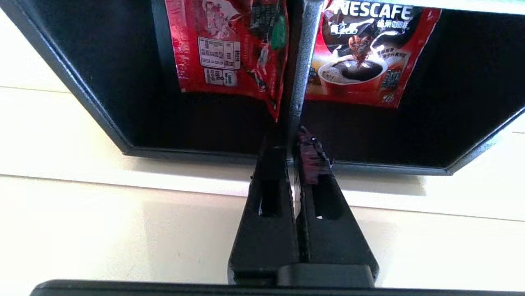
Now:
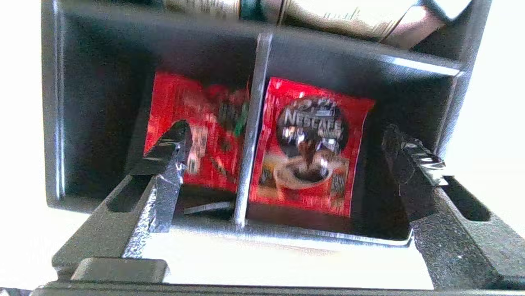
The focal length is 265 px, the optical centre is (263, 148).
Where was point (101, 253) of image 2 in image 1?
on the gripper
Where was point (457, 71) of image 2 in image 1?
out of view
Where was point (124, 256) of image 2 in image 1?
on the gripper
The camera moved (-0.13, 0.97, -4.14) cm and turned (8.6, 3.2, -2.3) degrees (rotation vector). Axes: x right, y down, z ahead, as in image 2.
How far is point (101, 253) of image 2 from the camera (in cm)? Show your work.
In image 1: it moves with the camera, so can't triangulate
Depth by eye ≈ 6.0 cm
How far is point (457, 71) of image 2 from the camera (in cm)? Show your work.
In image 1: out of view, so can't triangulate
Depth by eye ≈ 10.3 cm
